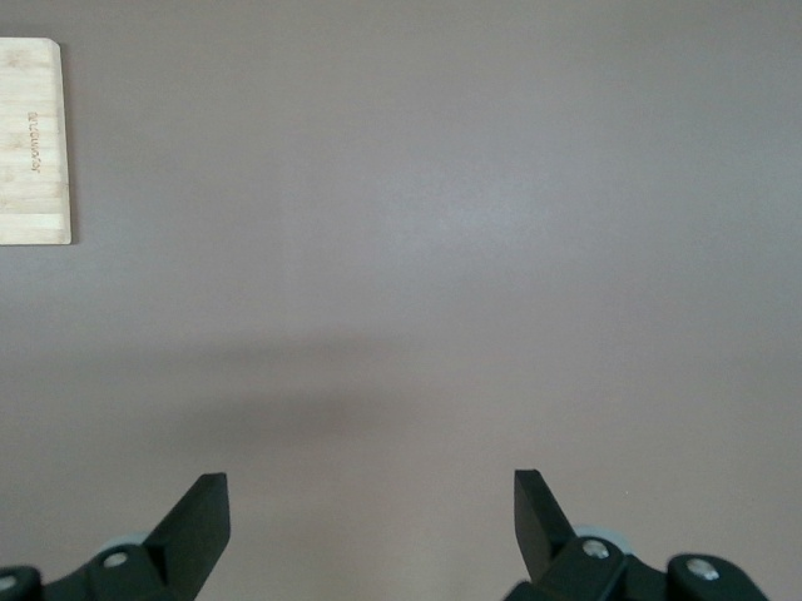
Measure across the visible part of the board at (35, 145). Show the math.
Actual size ≈ 24.1 cm
Edges: (35, 39), (35, 243)
Size in pixels = 243 - 39 = 204 px
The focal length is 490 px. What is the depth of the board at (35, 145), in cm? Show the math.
Depth = focal length * actual size / size in pixels = 490 * 24.1 / 204 = 57.9 cm
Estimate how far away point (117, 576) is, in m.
0.098
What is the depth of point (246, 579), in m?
0.635
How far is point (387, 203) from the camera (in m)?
0.605
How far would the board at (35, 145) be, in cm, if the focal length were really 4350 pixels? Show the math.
Depth = focal length * actual size / size in pixels = 4350 * 24.1 / 204 = 513.9 cm
